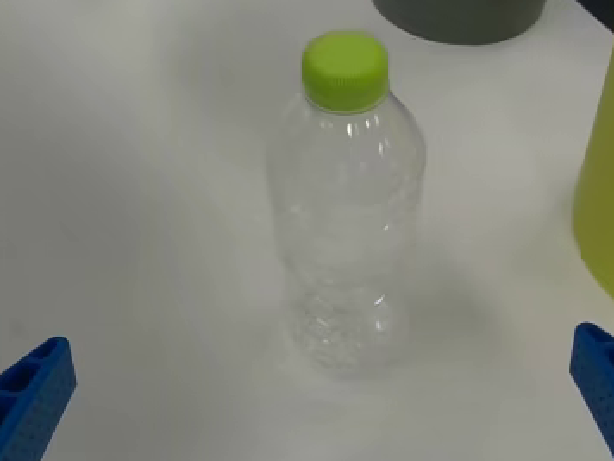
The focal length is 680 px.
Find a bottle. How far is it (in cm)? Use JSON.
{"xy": [345, 176], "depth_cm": 25.4}
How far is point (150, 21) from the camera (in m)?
0.58
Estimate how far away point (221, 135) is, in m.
0.50
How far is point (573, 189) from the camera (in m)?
0.46
